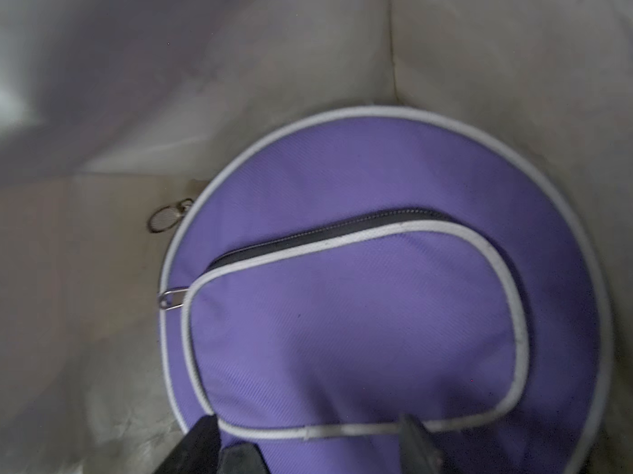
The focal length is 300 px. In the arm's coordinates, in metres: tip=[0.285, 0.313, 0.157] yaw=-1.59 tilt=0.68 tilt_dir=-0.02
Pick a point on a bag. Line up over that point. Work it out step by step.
Bag: at (381, 278)
Spot straight below the gripper: (315, 403)
Gap right in the image: about 0.028 m
Gap up in the image: about 0.051 m
Image right, in the arm's axes = (cos(yaw), sin(yaw)) = (cos(-1.59), sin(-1.59)) = (-0.019, -1.000)
Image up, in the arm's axes = (-sin(yaw), cos(yaw)) = (1.000, -0.019)
Move = gap right * image right + gap up * image up = 0.028 * (-0.019, -1.000) + 0.051 * (1.000, -0.019) = (0.050, -0.029) m
New position = tip + move = (0.285, 0.313) + (0.050, -0.029) = (0.335, 0.284) m
Distance to move = sqrt(0.050^2 + (-0.029)^2) = 0.058 m
Lined up before the move (within 0.02 m)? 0.058 >= 0.02, so no
